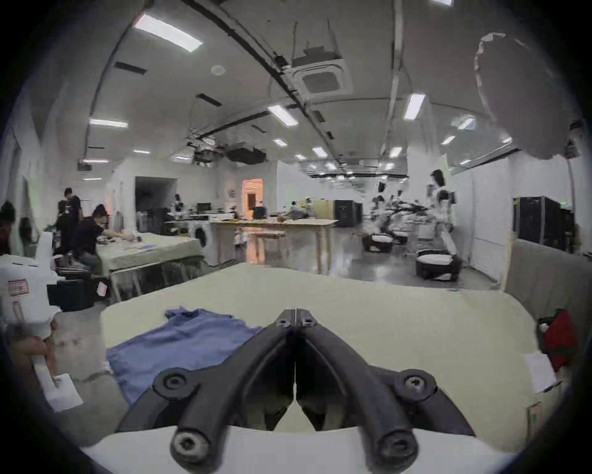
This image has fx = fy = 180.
Operator: I want the one farther from the camera, the spot at <378, 265> or the spot at <379, 211>.
Robot: the spot at <379, 211>
Operator: Looking at this photo, is the spot at <429, 121> or the spot at <186, 307> farther from where the picture was taken?
Robot: the spot at <429, 121>
Operator: Kindly provide the distance between the spot at <284, 226> and the spot at <379, 211>. Report lengths in centimeters.
Robot: approximately 236 centimetres
Operator: which one is more distant the spot at <201, 217> or the spot at <284, 226>
Robot: the spot at <201, 217>
Operator: If you stretched a string from the spot at <186, 307> straight to the spot at <429, 121>, how long would it be? Report lengths in centimeters.
Robot: approximately 719 centimetres
